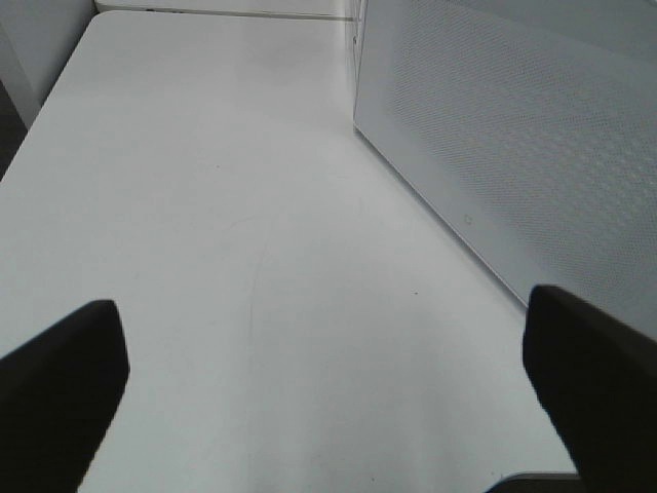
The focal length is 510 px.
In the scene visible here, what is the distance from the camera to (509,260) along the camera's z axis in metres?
0.41

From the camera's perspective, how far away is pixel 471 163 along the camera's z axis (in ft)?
1.32

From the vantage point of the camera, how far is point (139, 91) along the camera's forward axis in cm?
58.0

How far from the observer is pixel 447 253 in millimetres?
451

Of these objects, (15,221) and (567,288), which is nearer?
(567,288)

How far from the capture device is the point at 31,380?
8.4cm

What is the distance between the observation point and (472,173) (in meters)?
0.41

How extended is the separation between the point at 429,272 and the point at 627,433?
1.149 feet

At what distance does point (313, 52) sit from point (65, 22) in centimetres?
30.2

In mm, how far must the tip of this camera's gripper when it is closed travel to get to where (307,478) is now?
246

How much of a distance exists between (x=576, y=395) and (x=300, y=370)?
0.29 m

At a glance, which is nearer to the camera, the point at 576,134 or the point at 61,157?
the point at 576,134

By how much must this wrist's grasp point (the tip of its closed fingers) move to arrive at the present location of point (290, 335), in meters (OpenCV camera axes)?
(-0.028, 0.054, 0.271)

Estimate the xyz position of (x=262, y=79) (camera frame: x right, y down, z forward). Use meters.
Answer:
(-0.077, -0.173, 0.607)

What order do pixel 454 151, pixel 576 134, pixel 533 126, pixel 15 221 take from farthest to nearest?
pixel 15 221, pixel 454 151, pixel 533 126, pixel 576 134

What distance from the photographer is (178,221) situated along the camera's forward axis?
1.511ft

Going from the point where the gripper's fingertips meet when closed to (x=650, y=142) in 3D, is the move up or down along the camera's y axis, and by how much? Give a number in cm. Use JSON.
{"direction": "up", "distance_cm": 7.6}

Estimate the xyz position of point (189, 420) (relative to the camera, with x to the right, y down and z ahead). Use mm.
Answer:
(-93, 134, 348)

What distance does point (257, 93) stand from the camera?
0.59 m

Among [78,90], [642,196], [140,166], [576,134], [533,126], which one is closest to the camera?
[642,196]

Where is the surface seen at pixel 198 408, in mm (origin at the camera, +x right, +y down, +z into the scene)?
(-89, 128, 354)

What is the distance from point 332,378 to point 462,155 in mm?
202

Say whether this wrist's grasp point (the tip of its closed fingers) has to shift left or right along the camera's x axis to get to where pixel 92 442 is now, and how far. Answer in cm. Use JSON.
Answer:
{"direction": "left", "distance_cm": 4.8}

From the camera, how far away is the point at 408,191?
49.8cm

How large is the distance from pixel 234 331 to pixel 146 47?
41.8cm

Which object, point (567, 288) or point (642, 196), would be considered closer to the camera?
point (642, 196)

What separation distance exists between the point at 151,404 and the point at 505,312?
0.915ft
